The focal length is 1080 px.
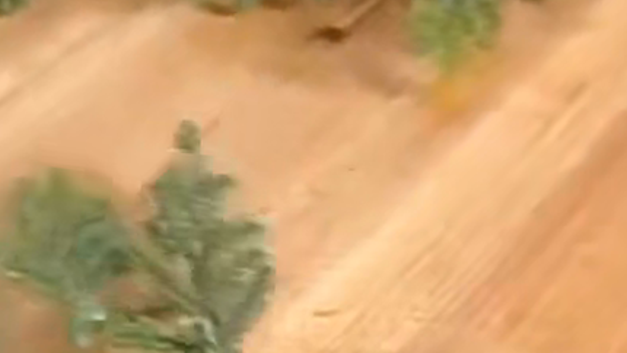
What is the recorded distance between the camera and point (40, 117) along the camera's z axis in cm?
46.1

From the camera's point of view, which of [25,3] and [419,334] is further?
[25,3]

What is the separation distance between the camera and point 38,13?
0.51 metres

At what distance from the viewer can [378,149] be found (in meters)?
0.44

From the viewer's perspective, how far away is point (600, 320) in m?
0.37

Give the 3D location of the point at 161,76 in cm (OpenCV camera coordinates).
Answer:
(-6.6, -4.3, 47.2)

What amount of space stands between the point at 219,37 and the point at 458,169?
13.5cm

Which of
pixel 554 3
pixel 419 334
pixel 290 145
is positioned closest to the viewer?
pixel 419 334

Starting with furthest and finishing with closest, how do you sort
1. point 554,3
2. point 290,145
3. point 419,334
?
point 554,3 → point 290,145 → point 419,334

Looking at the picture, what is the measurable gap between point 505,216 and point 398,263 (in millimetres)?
46

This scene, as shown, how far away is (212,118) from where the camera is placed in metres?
0.45

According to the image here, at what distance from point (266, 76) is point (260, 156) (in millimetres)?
51

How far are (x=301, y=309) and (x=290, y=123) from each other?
97 mm

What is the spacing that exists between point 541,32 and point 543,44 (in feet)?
0.03

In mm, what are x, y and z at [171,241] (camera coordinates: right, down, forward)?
(-49, 22, 376)

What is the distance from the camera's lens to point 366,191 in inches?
16.56

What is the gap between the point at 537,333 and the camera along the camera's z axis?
1.218 feet

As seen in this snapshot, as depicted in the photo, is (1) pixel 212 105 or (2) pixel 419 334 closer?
(2) pixel 419 334

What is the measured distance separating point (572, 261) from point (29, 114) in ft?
0.76

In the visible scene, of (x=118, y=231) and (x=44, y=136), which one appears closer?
(x=118, y=231)

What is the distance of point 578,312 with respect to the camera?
0.38 metres

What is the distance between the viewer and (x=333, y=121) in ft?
1.48

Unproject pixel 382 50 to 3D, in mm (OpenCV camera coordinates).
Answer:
(31, -56, 480)
